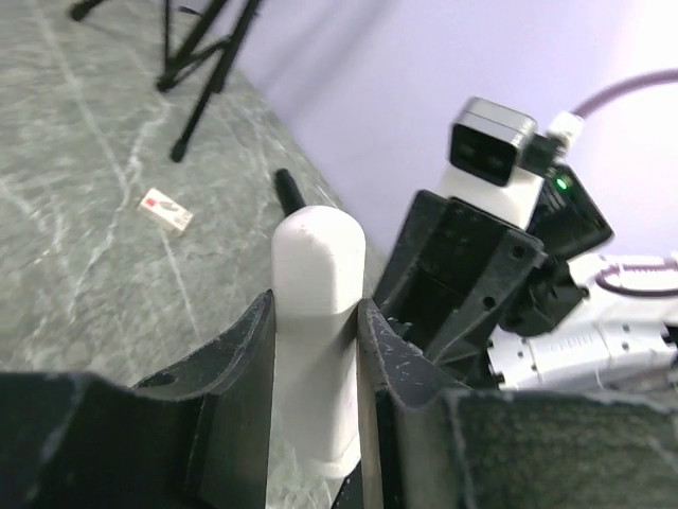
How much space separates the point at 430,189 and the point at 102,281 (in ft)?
1.886

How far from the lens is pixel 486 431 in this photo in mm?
33

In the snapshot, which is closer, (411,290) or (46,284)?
(411,290)

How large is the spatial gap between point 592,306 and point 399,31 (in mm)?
544

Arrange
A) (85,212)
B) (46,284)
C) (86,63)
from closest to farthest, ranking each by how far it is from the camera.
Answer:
(46,284)
(85,212)
(86,63)

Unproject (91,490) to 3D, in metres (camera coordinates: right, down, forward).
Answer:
(-0.017, 0.016, 0.029)

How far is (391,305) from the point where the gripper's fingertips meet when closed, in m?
0.100

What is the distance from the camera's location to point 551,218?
299 mm

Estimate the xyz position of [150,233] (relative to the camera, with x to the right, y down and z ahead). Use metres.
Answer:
(-0.202, -0.025, 0.446)

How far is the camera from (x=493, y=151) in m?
0.231

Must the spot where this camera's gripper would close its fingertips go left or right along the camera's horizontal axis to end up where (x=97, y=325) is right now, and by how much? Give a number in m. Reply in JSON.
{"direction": "left", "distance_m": 0.202}

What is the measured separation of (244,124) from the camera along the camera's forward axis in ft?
2.280

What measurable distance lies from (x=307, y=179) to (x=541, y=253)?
1.840ft

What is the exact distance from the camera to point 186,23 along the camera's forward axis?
73.7cm

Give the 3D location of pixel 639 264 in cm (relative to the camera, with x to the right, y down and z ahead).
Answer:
(28.6, 0.7, 38.9)

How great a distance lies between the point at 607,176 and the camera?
0.653 m

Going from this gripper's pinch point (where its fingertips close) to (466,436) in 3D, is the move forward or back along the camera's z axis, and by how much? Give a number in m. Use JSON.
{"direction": "back", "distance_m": 0.116}

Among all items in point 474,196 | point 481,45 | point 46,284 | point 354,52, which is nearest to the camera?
point 474,196

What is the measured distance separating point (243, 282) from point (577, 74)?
0.589 metres

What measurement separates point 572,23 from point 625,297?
45.6cm

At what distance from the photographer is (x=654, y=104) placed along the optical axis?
59.9cm

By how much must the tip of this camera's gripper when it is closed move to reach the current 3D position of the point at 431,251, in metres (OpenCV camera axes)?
(0.066, -0.021, 0.117)

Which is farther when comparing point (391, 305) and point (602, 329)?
point (602, 329)

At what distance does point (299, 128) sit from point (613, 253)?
61.0cm

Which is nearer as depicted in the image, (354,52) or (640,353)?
(640,353)

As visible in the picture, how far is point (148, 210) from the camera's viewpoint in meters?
0.443

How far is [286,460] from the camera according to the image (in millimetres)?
62
